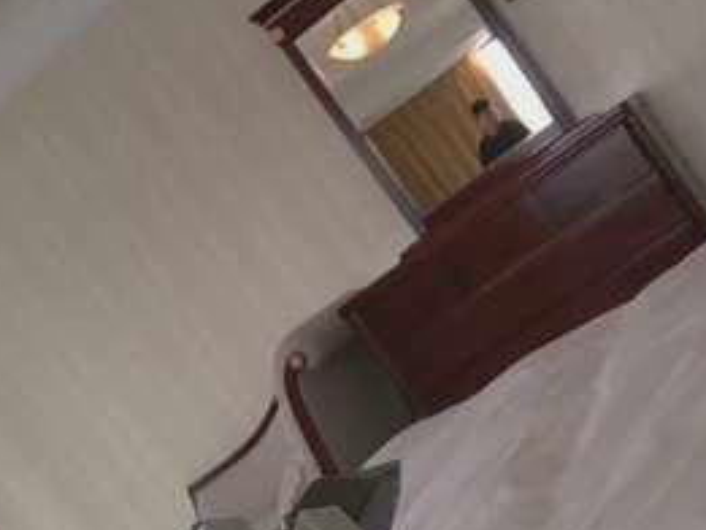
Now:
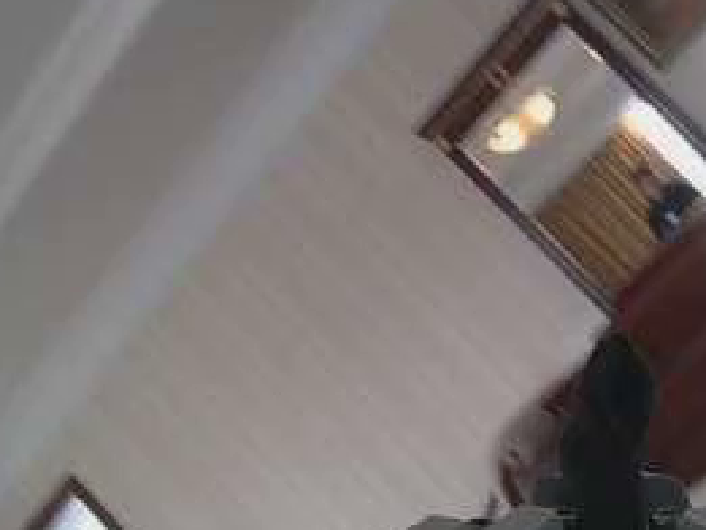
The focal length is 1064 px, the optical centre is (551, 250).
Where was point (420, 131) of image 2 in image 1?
[255, 18]
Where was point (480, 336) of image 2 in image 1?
[287, 237]
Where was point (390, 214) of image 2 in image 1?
[212, 99]
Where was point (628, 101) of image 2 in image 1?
[476, 31]
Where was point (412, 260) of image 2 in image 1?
[228, 150]
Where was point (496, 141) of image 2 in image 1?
[338, 50]
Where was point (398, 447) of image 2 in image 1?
[186, 338]
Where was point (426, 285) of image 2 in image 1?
[238, 177]
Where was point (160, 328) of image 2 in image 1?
out of view
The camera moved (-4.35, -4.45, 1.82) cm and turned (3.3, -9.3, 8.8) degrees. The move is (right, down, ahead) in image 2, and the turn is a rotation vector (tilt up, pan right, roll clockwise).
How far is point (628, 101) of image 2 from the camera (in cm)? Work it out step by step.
In image 1: (476, 31)
Lens distortion: small
Corrected for the turn = (476, 31) rotated by (-3.3, 9.3, -8.8) degrees = (621, 95)
Disparity in x = 621 - 628 = -7 px, too small to triangulate
Depth by eye ≈ 364.5 cm
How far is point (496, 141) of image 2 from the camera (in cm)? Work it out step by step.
In image 1: (338, 50)
Lens distortion: small
Corrected for the turn = (338, 50) rotated by (-3.3, 9.3, -8.8) degrees = (491, 137)
Disparity in x = 491 - 496 = -5 px, too small to triangulate
Depth by eye ≈ 379.9 cm
